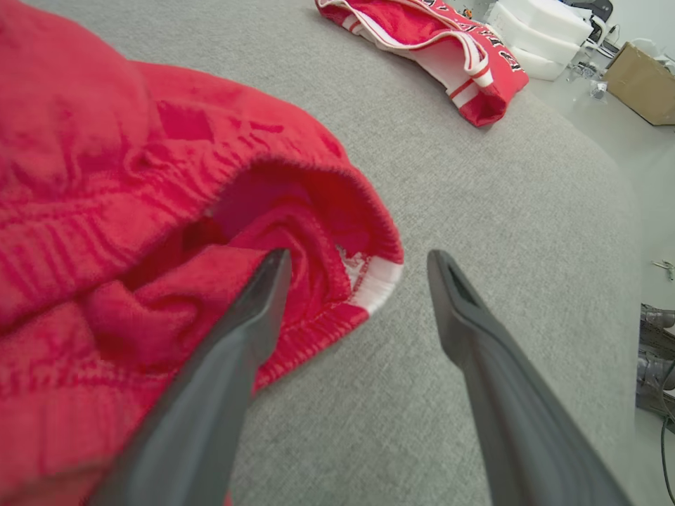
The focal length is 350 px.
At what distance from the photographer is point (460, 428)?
0.385ft

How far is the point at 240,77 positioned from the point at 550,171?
0.233 m

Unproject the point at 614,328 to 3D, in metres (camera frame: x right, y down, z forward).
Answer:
(0.157, 0.043, 0.186)

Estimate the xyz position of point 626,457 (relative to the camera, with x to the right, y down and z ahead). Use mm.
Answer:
(127, 90, 143)

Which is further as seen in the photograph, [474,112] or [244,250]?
[474,112]

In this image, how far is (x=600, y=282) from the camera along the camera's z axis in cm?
20.4

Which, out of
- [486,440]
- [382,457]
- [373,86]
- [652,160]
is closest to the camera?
[486,440]

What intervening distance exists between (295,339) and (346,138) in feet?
0.396

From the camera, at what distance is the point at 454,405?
0.121m

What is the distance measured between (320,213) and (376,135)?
10.3 cm

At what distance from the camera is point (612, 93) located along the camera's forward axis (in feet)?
6.564

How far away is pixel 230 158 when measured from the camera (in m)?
0.083

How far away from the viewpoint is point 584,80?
1.997m

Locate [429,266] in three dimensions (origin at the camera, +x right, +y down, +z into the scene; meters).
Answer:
(0.028, 0.004, 0.101)

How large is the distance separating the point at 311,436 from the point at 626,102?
2.799 m

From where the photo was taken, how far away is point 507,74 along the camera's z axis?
0.317 meters

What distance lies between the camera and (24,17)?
3.11 inches

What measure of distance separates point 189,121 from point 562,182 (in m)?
0.267

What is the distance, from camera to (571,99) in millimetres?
1739

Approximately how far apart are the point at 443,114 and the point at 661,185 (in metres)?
1.989

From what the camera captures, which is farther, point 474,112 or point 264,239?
point 474,112

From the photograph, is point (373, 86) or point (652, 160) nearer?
point (373, 86)

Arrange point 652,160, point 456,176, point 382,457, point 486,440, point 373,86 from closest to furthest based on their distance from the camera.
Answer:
1. point 486,440
2. point 382,457
3. point 456,176
4. point 373,86
5. point 652,160
